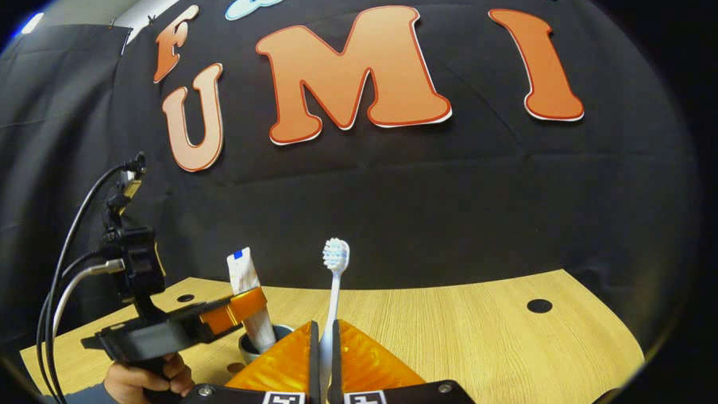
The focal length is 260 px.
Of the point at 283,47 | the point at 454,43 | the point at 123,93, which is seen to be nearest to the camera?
the point at 454,43

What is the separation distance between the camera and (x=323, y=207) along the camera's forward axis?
0.530m

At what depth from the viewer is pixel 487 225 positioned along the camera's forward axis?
45.9 cm

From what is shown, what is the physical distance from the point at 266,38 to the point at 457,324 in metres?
0.778

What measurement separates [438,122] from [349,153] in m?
0.182

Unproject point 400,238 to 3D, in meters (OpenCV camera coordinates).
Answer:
(0.087, 0.085, 0.513)

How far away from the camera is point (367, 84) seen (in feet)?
1.397

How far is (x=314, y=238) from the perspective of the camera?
56.0 cm

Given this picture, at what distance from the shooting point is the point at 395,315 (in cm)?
45.8

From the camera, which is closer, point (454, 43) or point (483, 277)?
point (454, 43)

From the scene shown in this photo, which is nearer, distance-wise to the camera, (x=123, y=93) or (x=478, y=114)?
(x=478, y=114)

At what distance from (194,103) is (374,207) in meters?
0.572

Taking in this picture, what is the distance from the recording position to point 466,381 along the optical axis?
0.805ft

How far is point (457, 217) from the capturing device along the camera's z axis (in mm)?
469

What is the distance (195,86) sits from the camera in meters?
0.520

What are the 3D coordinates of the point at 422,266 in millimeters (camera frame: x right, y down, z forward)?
(140, 154, 523)

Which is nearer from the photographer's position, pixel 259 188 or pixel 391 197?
pixel 391 197

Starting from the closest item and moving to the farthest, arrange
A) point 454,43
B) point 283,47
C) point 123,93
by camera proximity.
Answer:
point 454,43, point 283,47, point 123,93

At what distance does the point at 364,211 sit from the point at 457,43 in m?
0.427

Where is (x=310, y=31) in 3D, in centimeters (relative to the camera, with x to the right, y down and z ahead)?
(-8.2, -41.0, 41.5)

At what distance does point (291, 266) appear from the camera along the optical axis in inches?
23.63

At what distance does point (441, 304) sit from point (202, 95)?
80.6 centimetres

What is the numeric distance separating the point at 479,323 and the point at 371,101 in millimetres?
496
